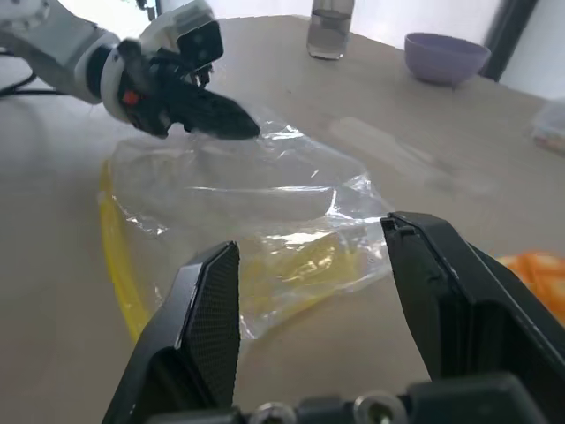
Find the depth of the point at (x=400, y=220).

about 3.5 inches

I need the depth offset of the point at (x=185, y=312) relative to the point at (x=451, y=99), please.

about -18.8 inches

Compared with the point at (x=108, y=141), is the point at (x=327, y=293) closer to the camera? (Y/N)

Y

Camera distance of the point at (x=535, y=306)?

about 2.4 inches

